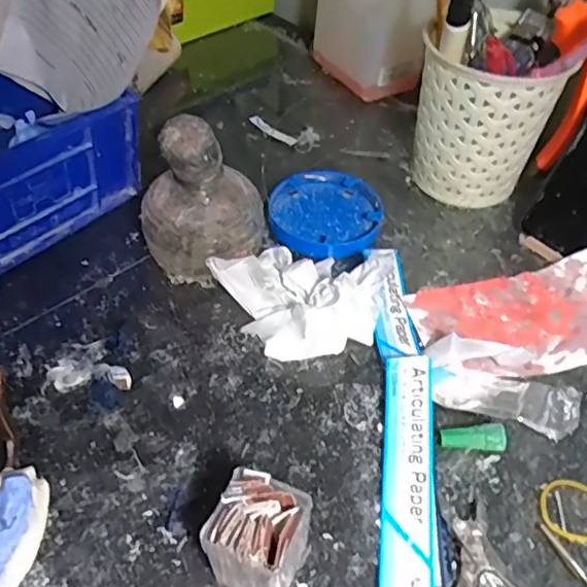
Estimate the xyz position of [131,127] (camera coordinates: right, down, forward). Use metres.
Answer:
(-0.108, -0.111, 0.393)

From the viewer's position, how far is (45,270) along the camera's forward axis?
1.257ft

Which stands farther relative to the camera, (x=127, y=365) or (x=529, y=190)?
(x=529, y=190)

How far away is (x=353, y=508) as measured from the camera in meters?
0.288

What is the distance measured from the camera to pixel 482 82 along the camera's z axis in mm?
361

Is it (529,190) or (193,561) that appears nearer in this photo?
(193,561)

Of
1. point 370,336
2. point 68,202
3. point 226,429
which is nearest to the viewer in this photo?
point 226,429

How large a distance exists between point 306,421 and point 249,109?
0.301m

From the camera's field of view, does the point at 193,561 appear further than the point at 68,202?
No

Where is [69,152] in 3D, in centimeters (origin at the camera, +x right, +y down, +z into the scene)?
(-13.7, -8.6, 36.1)

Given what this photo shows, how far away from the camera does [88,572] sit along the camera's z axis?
10.43 inches

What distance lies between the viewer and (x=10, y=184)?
344mm

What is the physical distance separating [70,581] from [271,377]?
13.6 centimetres

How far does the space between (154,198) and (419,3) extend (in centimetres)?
28.5

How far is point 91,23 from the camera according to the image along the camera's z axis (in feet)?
1.156

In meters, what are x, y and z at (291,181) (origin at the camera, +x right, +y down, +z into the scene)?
(-0.001, -0.084, 0.440)

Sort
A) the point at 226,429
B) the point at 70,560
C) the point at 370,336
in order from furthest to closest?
the point at 370,336
the point at 226,429
the point at 70,560

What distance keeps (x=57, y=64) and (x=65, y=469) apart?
0.811 feet

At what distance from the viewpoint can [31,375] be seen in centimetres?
33.3

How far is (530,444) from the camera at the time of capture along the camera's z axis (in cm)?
31.3

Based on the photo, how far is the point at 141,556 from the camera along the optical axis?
10.59 inches

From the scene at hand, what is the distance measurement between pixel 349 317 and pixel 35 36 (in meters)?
0.263

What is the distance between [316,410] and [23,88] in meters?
0.291
